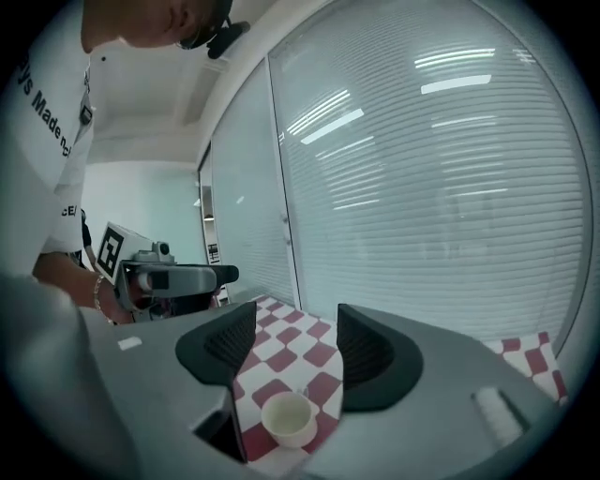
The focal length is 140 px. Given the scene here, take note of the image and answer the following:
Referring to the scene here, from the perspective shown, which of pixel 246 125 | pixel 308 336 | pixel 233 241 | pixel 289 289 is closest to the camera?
pixel 308 336

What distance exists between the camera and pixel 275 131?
0.61 m

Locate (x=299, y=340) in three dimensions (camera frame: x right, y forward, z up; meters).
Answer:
(0.001, 0.421, -0.352)

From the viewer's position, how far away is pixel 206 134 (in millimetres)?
1530

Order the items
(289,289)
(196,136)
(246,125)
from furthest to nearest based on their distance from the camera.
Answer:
(196,136), (246,125), (289,289)

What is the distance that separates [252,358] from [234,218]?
94.0cm

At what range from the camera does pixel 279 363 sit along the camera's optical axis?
332mm

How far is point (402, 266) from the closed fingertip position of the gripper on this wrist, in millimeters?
396

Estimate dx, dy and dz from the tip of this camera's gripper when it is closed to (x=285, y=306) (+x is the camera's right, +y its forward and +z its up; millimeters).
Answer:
(-62, 563, -292)

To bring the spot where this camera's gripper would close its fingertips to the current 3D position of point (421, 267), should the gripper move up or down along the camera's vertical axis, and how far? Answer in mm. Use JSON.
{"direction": "down", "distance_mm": 31}

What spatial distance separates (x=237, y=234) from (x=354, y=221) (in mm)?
886

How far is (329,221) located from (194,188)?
2608mm

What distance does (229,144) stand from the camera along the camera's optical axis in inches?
40.62

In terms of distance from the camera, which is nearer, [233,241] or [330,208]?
[330,208]

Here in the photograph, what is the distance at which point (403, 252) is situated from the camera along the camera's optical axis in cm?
35.1

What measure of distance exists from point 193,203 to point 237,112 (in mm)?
1797

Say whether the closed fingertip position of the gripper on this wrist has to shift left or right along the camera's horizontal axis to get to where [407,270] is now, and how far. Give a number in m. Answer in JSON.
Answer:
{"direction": "right", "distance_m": 0.318}

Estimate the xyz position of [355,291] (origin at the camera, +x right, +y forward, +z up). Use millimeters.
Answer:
(198, 462, -189)

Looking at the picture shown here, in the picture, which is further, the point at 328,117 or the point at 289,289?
the point at 289,289

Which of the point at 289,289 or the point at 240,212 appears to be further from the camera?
the point at 240,212

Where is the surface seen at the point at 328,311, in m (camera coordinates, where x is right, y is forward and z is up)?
(0.122, 0.545, -0.310)

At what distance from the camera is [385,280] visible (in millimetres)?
391

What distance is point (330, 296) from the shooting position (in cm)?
53.6

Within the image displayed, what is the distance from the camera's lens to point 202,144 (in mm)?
1726

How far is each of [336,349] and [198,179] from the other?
9.585 ft

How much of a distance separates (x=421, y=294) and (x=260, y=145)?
989 mm

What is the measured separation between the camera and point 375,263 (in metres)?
0.41
